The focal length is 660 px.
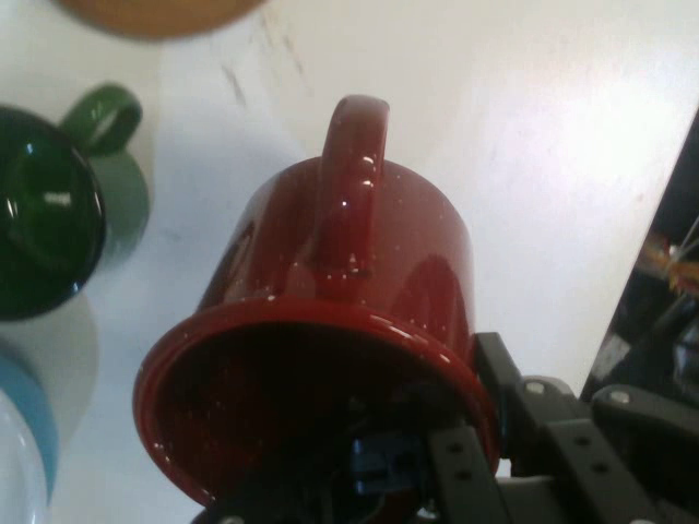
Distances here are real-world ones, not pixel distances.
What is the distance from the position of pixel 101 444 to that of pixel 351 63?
237mm

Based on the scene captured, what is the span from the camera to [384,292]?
138 millimetres

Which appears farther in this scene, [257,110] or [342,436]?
[257,110]

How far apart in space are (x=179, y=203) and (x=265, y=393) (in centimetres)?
15.4

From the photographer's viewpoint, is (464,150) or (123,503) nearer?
(464,150)

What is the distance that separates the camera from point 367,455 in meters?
0.131

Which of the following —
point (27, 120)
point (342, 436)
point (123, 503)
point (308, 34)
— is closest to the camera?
point (342, 436)

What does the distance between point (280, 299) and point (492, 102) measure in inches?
8.69

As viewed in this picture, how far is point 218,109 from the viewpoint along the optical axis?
1.045 ft

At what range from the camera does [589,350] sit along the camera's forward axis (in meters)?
0.342

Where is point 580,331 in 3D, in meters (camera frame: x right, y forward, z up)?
(0.118, 0.340, -0.036)

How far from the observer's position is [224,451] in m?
0.184

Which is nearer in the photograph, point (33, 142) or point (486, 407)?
point (486, 407)

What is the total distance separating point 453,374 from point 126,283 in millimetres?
242

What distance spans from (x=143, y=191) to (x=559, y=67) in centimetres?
20.6

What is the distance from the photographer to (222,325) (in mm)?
134

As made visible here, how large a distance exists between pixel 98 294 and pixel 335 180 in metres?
0.235

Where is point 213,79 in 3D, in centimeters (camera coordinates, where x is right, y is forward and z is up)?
(-6.5, 31.6, 8.7)

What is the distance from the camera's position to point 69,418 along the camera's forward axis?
352 mm

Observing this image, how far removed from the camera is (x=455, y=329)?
0.151 m

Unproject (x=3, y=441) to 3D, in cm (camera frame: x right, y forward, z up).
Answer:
(-17.2, 33.0, -9.0)

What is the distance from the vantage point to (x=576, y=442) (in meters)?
0.109

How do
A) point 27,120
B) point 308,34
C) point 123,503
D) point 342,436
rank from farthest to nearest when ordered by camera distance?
point 123,503 → point 308,34 → point 27,120 → point 342,436
